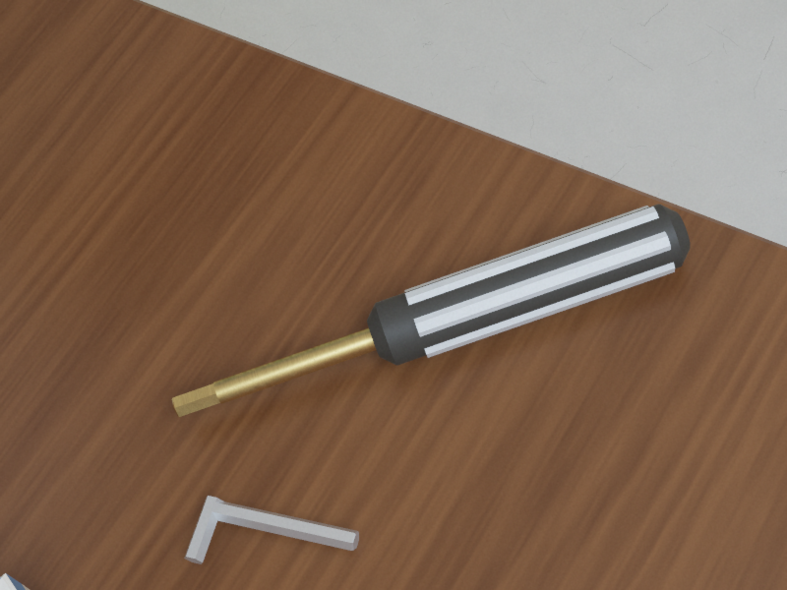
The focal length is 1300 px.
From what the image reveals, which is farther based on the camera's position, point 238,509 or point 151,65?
point 151,65

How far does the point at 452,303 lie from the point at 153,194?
0.093 metres

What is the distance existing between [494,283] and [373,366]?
0.035 m

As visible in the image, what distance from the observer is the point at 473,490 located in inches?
10.76

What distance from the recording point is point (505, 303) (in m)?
0.278

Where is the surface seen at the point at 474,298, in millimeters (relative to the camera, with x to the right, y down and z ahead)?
(17, 1, 279)

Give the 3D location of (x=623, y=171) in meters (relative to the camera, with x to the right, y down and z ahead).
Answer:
(0.181, -0.097, 1.024)

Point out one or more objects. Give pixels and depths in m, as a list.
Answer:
- hex key (263, 523): 0.275 m

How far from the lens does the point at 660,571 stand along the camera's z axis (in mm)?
257

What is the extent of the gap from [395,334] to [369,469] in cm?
3.0

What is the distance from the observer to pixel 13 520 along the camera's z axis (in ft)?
0.956

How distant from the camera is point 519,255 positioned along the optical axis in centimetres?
28.1

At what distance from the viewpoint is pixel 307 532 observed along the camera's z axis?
0.892 feet

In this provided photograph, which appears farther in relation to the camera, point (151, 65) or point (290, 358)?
point (151, 65)

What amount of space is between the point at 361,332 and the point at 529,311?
3.7 centimetres

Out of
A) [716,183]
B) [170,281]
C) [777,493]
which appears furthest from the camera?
[716,183]

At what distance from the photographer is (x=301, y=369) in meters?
0.285

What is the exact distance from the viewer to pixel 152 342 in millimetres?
307
